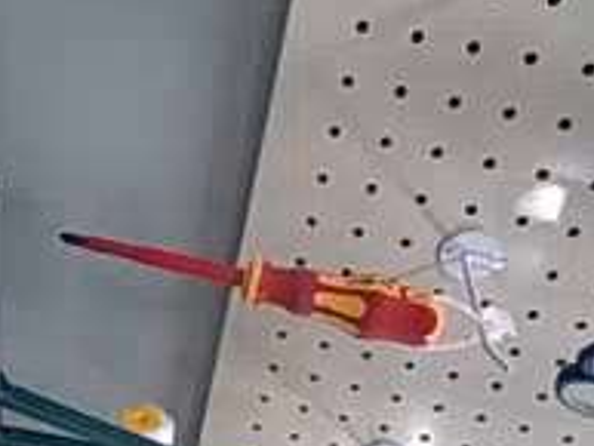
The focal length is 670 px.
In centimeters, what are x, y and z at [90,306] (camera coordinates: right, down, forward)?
(-15.9, 6.4, 49.5)

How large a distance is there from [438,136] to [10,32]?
27.0 centimetres

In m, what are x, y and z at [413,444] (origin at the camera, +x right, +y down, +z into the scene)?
(0.082, 0.160, 0.489)

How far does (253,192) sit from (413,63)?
0.380ft

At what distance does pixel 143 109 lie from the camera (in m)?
0.425

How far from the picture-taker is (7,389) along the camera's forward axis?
0.330 meters

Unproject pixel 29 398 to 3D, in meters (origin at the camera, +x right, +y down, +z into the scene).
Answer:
(-0.142, 0.093, 0.332)

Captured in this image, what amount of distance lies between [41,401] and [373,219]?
0.220m

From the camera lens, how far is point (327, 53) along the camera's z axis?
14.85 inches

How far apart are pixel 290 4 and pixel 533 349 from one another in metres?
0.261

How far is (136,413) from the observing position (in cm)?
49.8

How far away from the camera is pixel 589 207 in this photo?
405mm

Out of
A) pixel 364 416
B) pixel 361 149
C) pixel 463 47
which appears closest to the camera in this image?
pixel 463 47

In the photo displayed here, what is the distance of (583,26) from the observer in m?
0.366

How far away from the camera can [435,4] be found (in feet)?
1.196

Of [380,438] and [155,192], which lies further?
[380,438]

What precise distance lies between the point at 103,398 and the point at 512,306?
321mm

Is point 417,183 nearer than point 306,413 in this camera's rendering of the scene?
Yes

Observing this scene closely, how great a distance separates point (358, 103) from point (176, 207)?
0.471 feet

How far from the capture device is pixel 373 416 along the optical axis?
0.481 metres

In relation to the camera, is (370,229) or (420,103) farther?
(370,229)

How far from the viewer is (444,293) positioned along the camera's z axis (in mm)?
434

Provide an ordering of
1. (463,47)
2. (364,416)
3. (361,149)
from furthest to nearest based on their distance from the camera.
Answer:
(364,416)
(361,149)
(463,47)
